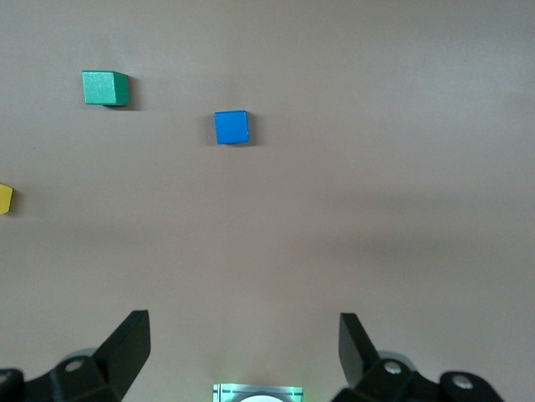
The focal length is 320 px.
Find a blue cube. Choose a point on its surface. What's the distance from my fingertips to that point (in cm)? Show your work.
Where the fingertips would meet: at (248, 320), depth ≈ 16.4 cm
Blue cube: at (231, 127), depth ≈ 51.0 cm
Ahead = object depth − fingertip depth = 51.0 − 16.4 = 34.6 cm
Right of the fingertips ≈ -4.9 cm
Down from the fingertips ≈ -17.7 cm
Total distance = √(ahead² + right² + down²) = √(34.6² + (-4.9)² + (-17.7)²) = 39.2 cm
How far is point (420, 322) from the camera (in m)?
0.660
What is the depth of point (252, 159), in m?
0.572
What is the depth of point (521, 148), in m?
0.572
